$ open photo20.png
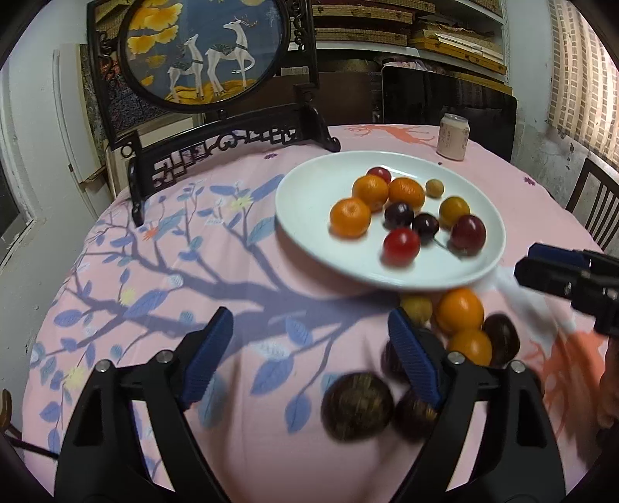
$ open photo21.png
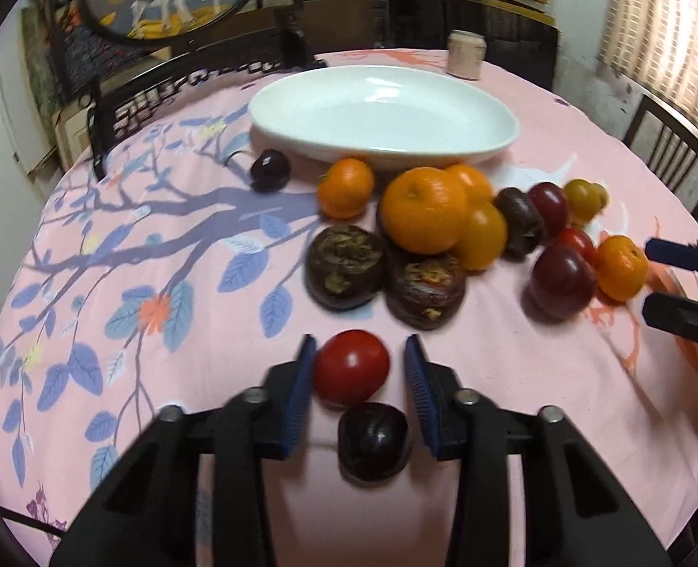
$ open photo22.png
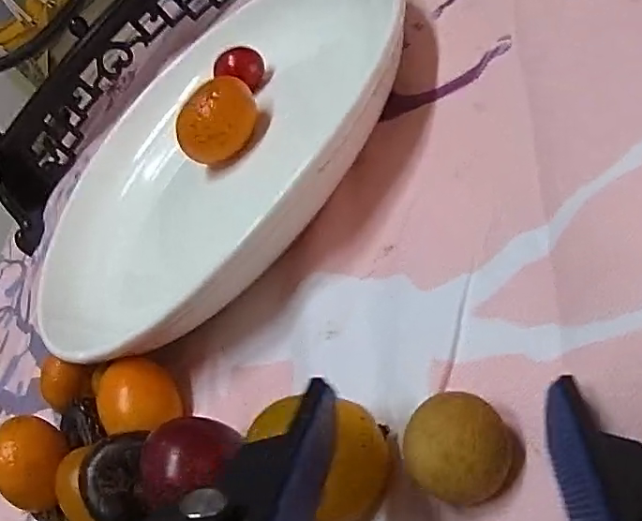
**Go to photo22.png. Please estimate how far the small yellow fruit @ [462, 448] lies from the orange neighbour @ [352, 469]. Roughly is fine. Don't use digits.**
Three centimetres.

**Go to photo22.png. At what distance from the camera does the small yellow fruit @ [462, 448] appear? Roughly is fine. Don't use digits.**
Eleven centimetres.

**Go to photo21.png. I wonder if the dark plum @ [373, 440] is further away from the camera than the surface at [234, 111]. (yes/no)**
No.

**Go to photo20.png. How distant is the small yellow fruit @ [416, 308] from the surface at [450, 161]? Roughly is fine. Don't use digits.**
Thirty-eight centimetres.

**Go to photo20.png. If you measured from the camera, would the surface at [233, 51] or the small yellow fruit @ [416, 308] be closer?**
The small yellow fruit @ [416, 308].

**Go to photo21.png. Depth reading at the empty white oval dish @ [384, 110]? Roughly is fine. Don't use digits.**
Twenty-six centimetres.

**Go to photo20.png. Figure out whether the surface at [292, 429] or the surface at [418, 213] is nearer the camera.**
The surface at [292, 429].

